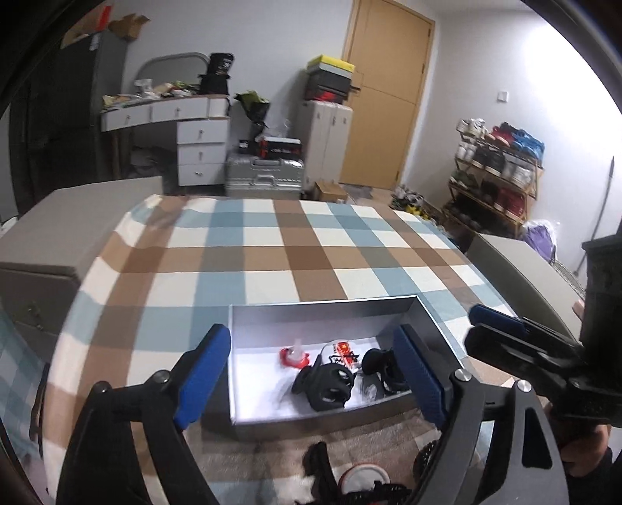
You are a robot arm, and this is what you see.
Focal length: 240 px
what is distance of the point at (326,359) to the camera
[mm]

About 219 mm from the camera.

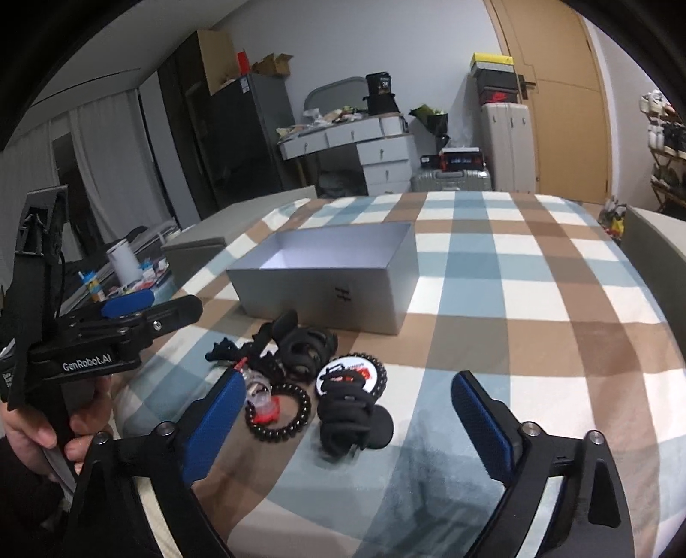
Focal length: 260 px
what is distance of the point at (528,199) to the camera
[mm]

About 435 mm from the camera.

